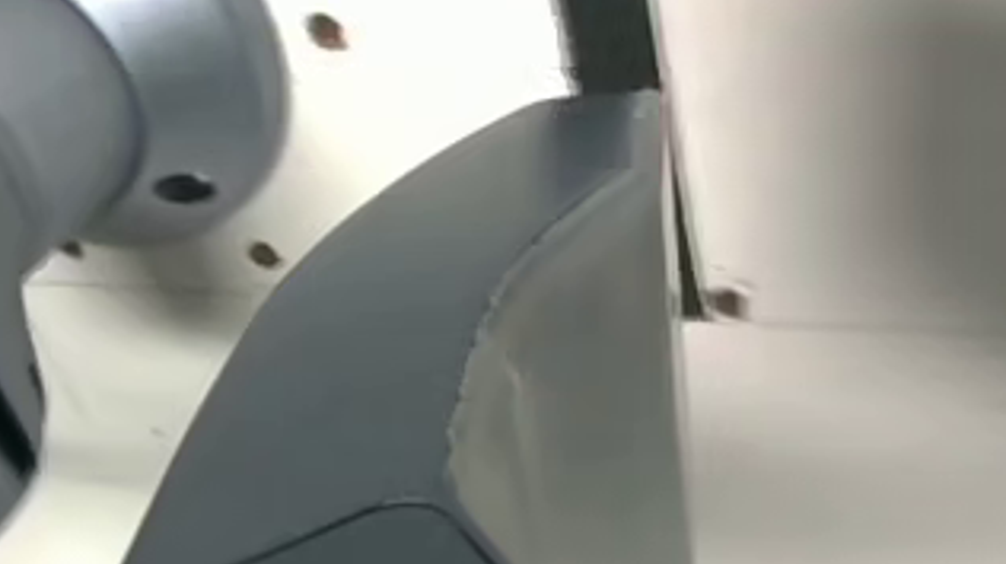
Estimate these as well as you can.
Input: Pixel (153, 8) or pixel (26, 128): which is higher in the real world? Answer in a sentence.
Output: Pixel (26, 128) is higher.
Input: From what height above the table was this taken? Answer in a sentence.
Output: The camera is at 20.9 centimetres.
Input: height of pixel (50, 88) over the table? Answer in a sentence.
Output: It's 4.0 centimetres up.
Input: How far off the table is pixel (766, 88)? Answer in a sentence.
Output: Its height is 0.0 centimetres.
